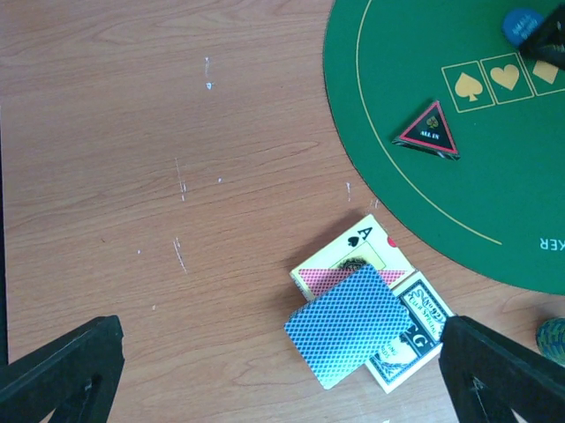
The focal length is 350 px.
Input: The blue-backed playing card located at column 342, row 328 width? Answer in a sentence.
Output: The blue-backed playing card located at column 342, row 328 is roughly 2.4 inches across.
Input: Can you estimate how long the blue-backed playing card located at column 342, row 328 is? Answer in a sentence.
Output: The span of the blue-backed playing card located at column 342, row 328 along its longest direction is 3.6 inches.
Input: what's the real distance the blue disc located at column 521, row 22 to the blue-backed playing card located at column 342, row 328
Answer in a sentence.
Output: Measured point to point, the blue disc located at column 521, row 22 and the blue-backed playing card located at column 342, row 328 are 15.5 inches apart.
